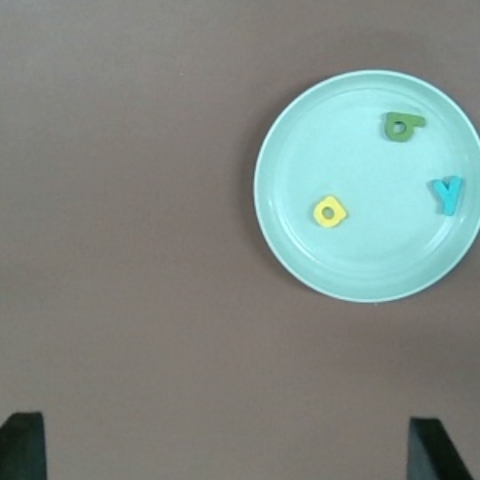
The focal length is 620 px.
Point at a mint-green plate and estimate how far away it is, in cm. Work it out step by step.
Location: (327, 146)
Opposite edges: (371, 71), (371, 301)
Apparent size = 301 − 71 = 230 px
Physical size ≈ 19.9 cm
Distance = focal length × physical size / apparent size = 620 × 19.9 / 230 = 53.6 cm
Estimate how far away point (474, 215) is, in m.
0.533
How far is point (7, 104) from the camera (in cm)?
54.1
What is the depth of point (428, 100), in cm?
51.8
